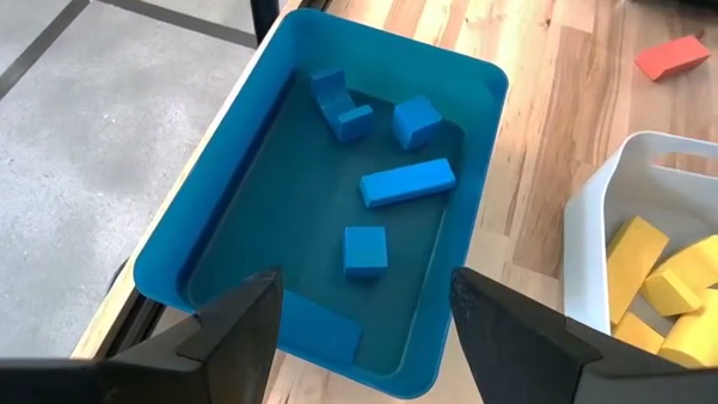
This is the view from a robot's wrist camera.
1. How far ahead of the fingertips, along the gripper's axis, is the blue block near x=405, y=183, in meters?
0.21 meters.
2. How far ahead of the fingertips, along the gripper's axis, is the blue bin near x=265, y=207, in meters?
0.20 meters.
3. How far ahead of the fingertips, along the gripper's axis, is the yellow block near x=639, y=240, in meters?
0.18 meters.
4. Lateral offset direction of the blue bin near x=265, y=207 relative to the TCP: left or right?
That's left.
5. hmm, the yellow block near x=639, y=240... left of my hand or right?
I'd say right.
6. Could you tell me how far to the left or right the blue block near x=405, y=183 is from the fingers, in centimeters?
Looks like 4 centimeters to the right.
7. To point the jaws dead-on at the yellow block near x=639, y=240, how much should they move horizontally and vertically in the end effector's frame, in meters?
It's 0.22 meters to the right and 0.06 meters down in the gripper's frame.
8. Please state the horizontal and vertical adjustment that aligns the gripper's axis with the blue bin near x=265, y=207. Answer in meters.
The in-plane displacement from the gripper axis to the blue bin near x=265, y=207 amounts to 0.07 meters to the left and 0.04 meters down.
